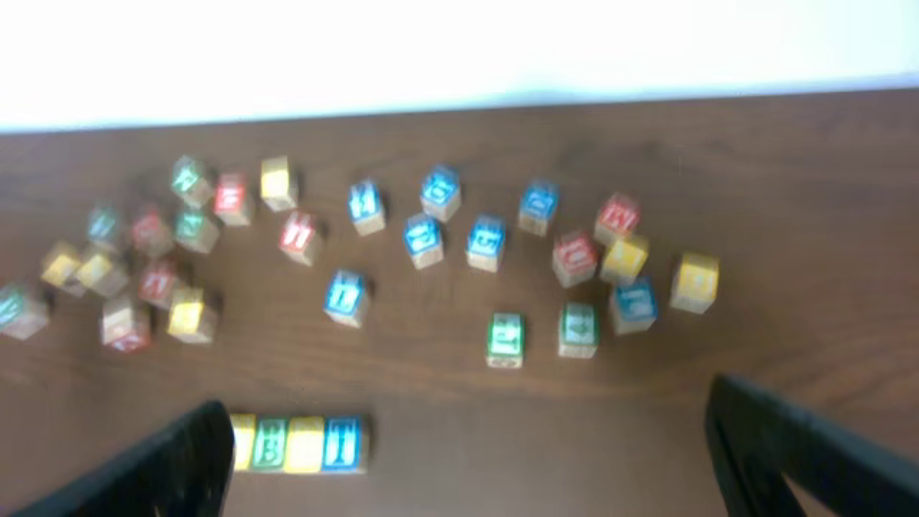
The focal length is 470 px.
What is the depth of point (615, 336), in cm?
42.1
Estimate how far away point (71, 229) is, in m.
0.560
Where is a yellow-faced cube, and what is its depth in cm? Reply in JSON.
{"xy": [626, 253], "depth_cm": 42.5}
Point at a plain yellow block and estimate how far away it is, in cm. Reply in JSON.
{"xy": [308, 425], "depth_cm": 38.6}
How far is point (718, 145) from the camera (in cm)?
50.9
